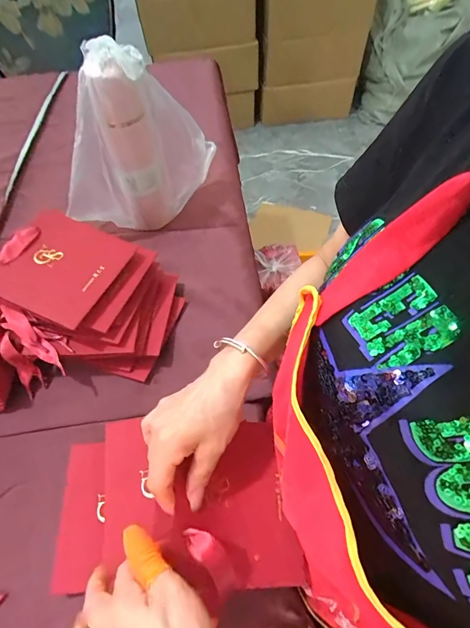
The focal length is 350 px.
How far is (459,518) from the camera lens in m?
0.14

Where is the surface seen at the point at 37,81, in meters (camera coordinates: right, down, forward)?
(-0.522, -0.613, 0.918)

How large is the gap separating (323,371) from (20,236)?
16.27 inches

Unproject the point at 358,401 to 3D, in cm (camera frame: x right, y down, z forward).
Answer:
(6.5, 4.6, 18.2)

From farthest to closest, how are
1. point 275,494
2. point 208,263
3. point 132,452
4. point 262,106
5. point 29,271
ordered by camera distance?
point 262,106
point 208,263
point 29,271
point 132,452
point 275,494

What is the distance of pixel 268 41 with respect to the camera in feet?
6.88

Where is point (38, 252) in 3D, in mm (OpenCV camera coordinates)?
(-247, -77, 435)

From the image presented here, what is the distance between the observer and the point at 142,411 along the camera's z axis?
0.45 m

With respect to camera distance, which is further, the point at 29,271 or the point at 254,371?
the point at 29,271

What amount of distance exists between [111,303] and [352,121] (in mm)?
2689

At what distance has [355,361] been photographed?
189mm

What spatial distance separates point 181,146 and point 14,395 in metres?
0.43

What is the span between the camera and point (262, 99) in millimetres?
2288

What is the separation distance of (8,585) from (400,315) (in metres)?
0.46

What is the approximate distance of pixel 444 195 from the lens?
0.17 metres

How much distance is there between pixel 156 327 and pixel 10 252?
200 millimetres

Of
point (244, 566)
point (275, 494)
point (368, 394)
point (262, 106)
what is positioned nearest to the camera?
point (368, 394)

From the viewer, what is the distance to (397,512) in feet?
0.51

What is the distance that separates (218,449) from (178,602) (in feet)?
0.32

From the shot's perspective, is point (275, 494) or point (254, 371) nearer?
point (254, 371)

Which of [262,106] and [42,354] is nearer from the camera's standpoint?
[42,354]

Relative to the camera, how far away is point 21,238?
0.43 m

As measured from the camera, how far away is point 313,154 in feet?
7.47
